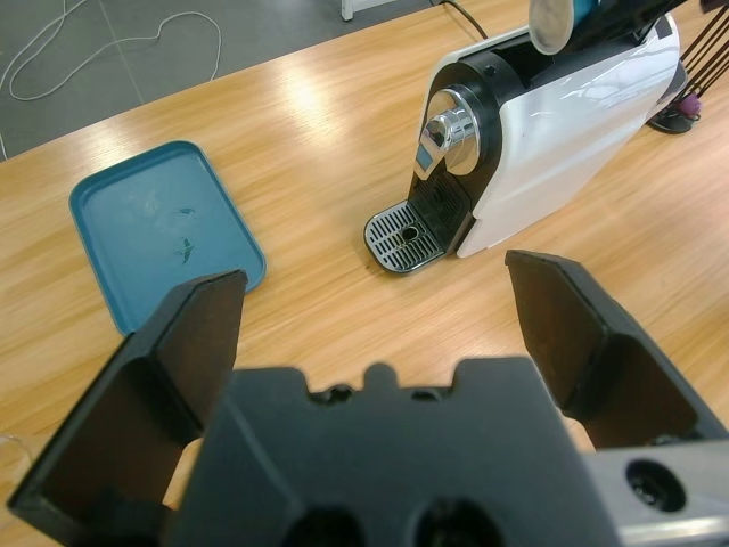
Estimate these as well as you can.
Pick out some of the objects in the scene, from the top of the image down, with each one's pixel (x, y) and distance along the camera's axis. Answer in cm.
- white coffee machine: [510, 130]; 23.6 cm
- blue plastic tray: [156, 220]; 41.3 cm

